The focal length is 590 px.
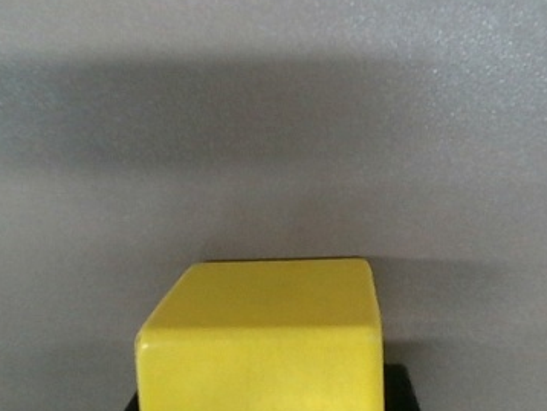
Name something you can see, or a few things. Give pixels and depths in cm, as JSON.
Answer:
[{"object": "yellow block", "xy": [260, 376], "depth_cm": 11.9}]

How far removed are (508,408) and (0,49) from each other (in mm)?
171

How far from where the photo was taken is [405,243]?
16.0cm

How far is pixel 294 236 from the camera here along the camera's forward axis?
0.534 ft

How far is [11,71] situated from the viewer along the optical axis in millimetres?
161

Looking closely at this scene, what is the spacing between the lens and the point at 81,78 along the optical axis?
0.160 meters

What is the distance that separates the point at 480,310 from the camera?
0.161 meters

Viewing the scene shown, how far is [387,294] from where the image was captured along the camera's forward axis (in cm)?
16.3

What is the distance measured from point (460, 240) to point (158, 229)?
0.083 m

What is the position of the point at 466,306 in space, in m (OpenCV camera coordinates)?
(0.054, 0.028, 0.161)

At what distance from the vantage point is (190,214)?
16.4cm

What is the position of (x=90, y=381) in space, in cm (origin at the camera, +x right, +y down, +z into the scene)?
(-5.2, 5.0, 17.6)

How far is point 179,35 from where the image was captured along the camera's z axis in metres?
0.155

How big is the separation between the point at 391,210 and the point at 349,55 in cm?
4.3

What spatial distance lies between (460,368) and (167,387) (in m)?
0.086
